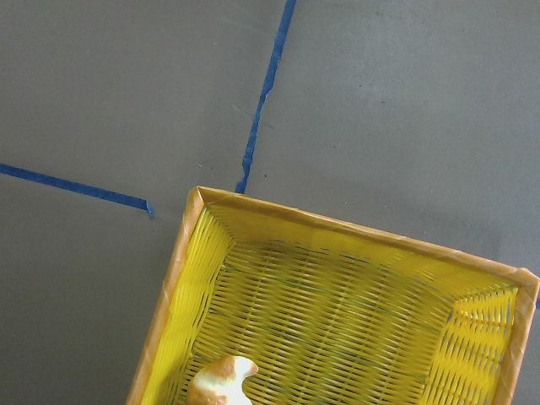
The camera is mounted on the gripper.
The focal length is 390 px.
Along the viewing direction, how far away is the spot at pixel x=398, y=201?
37.9 centimetres
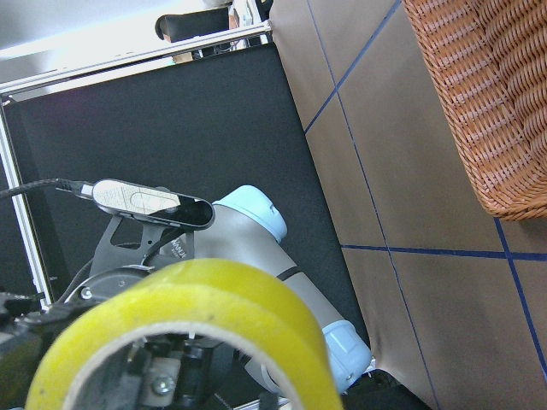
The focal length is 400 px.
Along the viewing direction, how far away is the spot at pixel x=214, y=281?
12.9 centimetres
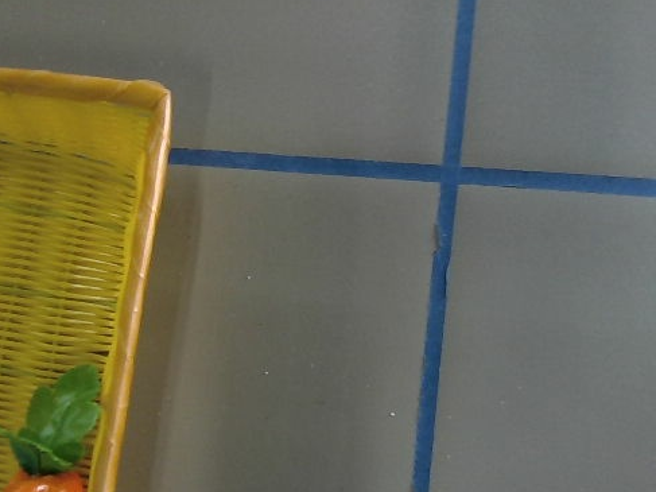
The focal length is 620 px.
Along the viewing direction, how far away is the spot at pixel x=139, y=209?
31.8 centimetres
